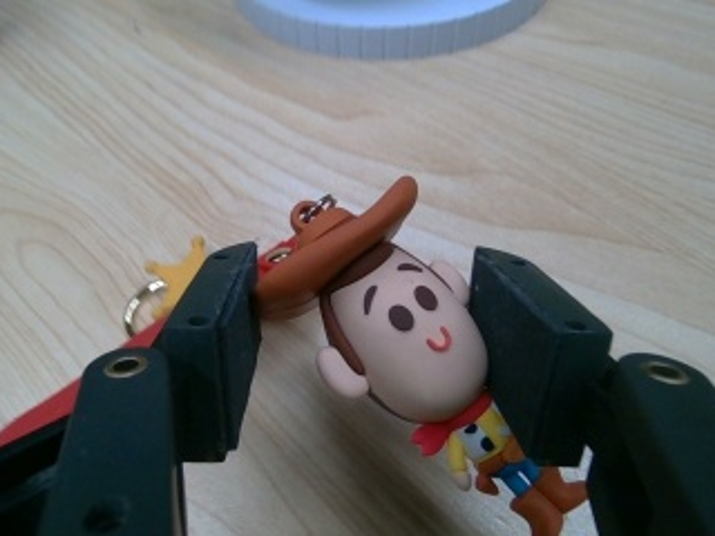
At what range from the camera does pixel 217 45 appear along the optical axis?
226 mm

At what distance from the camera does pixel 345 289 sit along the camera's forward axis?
0.089 m

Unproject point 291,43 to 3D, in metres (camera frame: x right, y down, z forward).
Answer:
(-0.031, -0.104, 0.222)

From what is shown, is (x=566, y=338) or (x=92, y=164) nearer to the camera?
(x=566, y=338)

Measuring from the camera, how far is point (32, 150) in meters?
0.188

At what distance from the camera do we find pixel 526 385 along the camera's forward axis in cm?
7.6

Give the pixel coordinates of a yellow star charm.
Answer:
[177, 269]

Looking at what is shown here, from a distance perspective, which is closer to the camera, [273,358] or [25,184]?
[273,358]

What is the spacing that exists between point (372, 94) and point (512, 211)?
78 millimetres

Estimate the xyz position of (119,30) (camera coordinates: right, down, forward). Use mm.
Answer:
(-120, -120, 236)

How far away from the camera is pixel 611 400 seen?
0.066m

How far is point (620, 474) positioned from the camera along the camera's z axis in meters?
0.064

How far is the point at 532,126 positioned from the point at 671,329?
0.088 meters

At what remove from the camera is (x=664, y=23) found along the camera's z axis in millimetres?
224

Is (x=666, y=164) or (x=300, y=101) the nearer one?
(x=666, y=164)

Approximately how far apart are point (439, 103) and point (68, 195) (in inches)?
5.80

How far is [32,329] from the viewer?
143 millimetres

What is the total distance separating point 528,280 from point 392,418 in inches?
2.39
